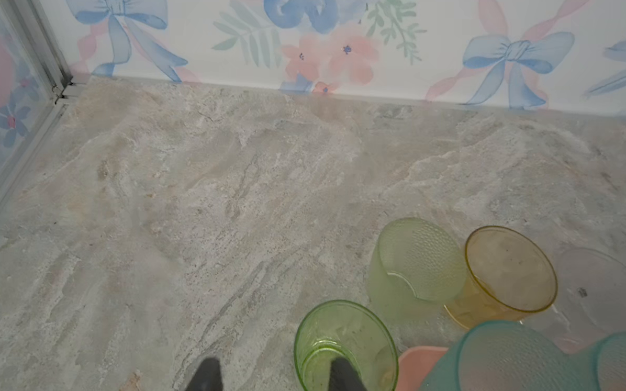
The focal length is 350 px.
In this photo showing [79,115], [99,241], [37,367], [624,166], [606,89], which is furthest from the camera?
[606,89]

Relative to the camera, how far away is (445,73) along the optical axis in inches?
21.85

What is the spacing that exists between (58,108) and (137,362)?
0.386 metres

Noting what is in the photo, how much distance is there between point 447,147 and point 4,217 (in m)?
0.554

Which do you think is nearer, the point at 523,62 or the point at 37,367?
the point at 37,367

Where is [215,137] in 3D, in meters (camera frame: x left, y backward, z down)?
(0.134, -0.466, -0.074)

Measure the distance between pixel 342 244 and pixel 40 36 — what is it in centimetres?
50.6

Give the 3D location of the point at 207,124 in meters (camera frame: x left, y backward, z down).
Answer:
(0.150, -0.477, -0.093)

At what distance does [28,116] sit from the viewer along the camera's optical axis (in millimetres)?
489

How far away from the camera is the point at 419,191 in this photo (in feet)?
1.502

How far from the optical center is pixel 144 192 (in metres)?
0.404

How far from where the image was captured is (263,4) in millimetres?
465

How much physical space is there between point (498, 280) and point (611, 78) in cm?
44.0

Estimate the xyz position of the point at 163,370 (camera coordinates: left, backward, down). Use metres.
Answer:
(0.133, -0.307, 0.142)

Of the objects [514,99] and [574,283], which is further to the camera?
[514,99]

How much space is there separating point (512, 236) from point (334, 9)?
1.112 feet

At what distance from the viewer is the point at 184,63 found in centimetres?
52.6

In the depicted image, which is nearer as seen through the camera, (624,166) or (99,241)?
(99,241)

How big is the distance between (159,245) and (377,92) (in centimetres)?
39.5

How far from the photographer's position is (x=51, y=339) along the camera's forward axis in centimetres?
30.6

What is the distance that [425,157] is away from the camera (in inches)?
19.37

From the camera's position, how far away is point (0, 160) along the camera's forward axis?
0.446 meters

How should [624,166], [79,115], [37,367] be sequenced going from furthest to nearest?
[624,166], [79,115], [37,367]
